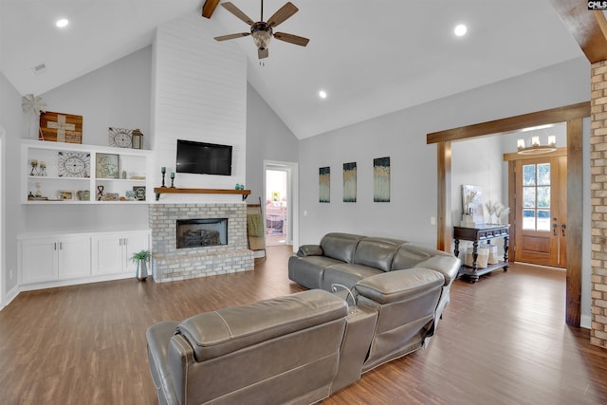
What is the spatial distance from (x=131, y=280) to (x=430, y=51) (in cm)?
599

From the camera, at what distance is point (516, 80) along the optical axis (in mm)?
3975

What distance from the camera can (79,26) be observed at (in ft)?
12.2

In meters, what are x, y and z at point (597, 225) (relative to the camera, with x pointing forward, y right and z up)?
(2.82, 2.81, -0.22)

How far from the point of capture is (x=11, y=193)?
155 inches

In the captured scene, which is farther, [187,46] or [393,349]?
[187,46]

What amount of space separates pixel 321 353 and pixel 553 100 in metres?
4.14

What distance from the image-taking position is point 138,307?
3.83 metres

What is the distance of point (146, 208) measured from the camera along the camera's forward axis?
226 inches

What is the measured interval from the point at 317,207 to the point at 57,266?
5.23 m

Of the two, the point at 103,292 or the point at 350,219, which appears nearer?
the point at 103,292

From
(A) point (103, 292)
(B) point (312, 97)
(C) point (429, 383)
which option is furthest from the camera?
(B) point (312, 97)

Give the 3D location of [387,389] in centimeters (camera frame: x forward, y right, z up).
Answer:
(217, 62, -137)

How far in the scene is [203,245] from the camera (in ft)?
19.2

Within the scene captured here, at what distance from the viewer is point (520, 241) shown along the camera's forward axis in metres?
6.53

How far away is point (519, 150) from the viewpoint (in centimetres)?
555

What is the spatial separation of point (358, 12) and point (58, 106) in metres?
5.12

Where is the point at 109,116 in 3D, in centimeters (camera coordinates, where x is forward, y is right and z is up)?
(543, -357, 159)

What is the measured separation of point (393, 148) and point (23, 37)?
5482 millimetres

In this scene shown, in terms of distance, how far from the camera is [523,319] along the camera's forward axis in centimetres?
347

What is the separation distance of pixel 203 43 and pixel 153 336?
563 cm

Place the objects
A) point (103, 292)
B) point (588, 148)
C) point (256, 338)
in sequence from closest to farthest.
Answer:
1. point (256, 338)
2. point (588, 148)
3. point (103, 292)
